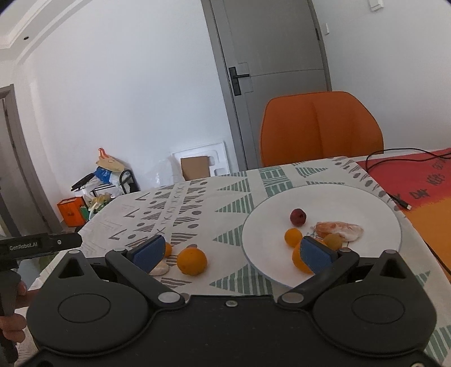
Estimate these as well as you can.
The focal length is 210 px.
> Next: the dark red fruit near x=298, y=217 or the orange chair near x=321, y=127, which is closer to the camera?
the dark red fruit
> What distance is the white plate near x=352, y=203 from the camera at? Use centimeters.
approximately 27.4 cm
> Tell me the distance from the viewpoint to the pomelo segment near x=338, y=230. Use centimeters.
approximately 23.8 cm
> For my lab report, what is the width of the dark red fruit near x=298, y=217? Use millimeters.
approximately 24 mm
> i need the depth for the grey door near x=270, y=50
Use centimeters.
approximately 134.8 cm
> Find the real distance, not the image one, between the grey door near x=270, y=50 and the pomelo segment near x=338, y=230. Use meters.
approximately 1.565 m
